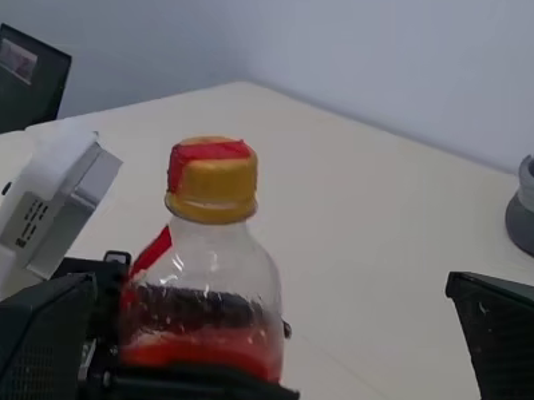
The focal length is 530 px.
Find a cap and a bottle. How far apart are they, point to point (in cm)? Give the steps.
Cap: at (212, 167), depth ≈ 16.4 cm
Bottle: at (202, 294), depth ≈ 18.3 cm
Difference across the image ≈ 4.2 cm
Depth difference = 18.3 - 16.4 = 1.9 cm
Straight-line distance = sqrt(difference across the image^2 + depth difference^2) = sqrt(4.2^2 + 1.9^2) = 4.6 cm
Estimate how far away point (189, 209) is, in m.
0.172
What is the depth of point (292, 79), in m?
0.807
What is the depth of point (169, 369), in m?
0.189
